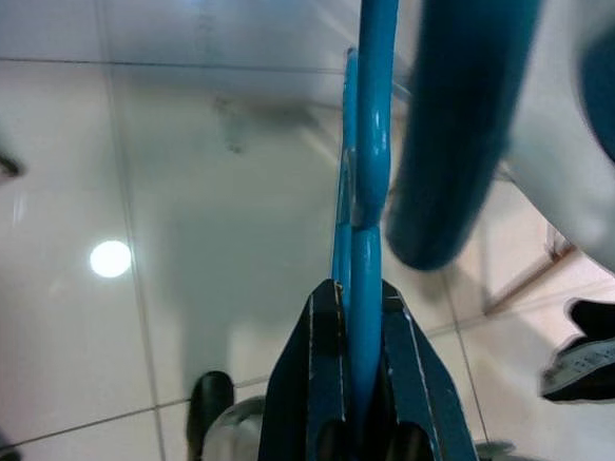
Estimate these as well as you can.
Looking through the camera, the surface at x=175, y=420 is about 66 centimeters away.
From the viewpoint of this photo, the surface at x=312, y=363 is 7 centimeters away.
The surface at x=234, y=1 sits 91 centimeters from the camera.
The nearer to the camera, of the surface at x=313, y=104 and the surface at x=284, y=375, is the surface at x=284, y=375.
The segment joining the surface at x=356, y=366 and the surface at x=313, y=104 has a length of 88 centimeters.
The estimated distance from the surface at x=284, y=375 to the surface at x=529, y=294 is 97 centimeters.
